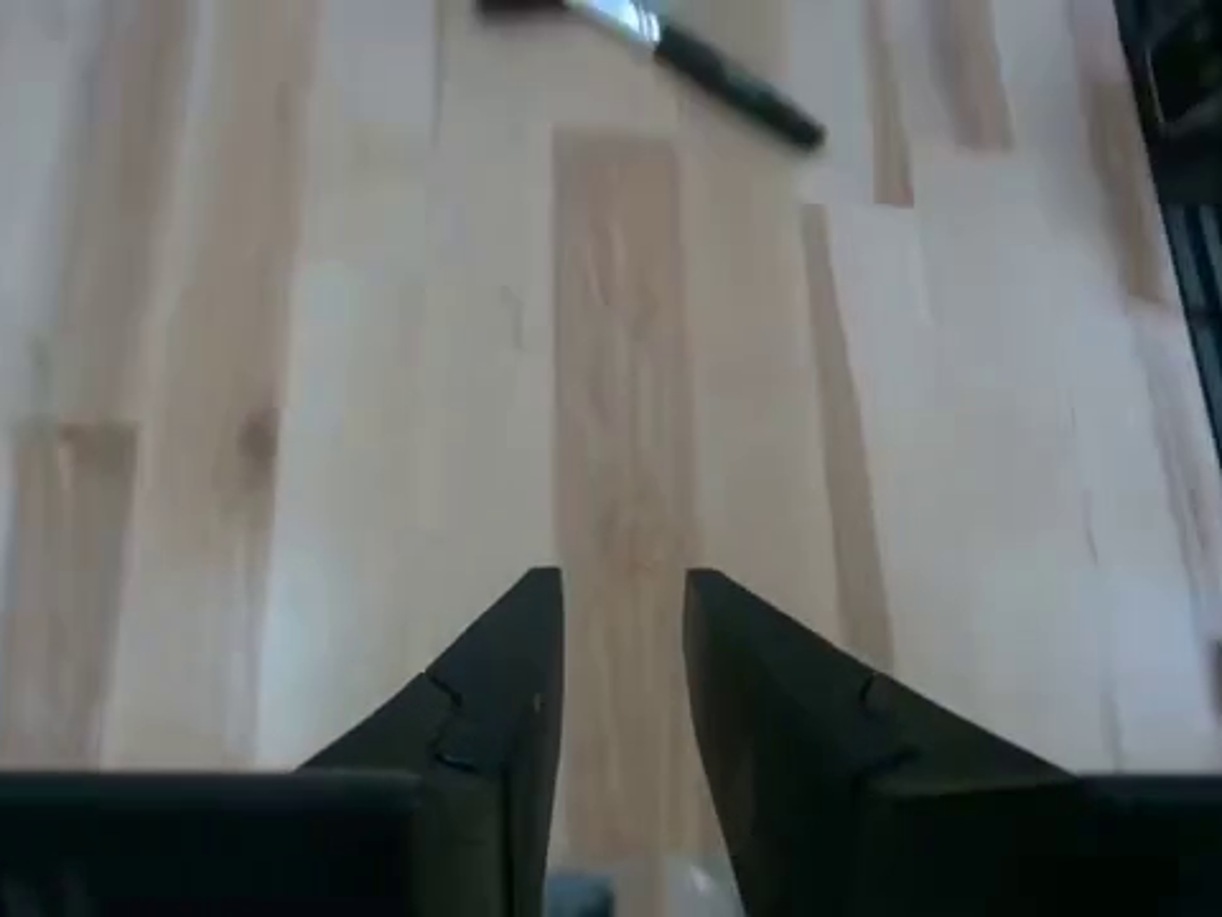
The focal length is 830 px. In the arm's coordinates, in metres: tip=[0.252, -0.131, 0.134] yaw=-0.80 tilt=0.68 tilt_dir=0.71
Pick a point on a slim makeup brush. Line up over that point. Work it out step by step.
Slim makeup brush: pixel (681, 49)
Spot straight below the gripper: (562, 687)
Error right in the picture ~ 0.044 m
Error up in the picture ~ 0.228 m
Picture right, in the arm's axes = (cos(yaw), sin(yaw)) = (cos(-0.80), sin(-0.80)) = (0.697, -0.717)
Picture up, in the arm's axes = (-sin(yaw), cos(yaw)) = (0.717, 0.697)
Move = error right * picture right + error up * picture up = 0.044 * (0.697, -0.717) + 0.228 * (0.717, 0.697) = (0.194, 0.127) m
Target = tip + move = (0.252, -0.131) + (0.194, 0.127) = (0.446, -0.004) m
Distance to move = sqrt(0.194**2 + 0.127**2) = 0.232 m
Lined up already (within 0.02 m)? 0.232 >= 0.02, so no
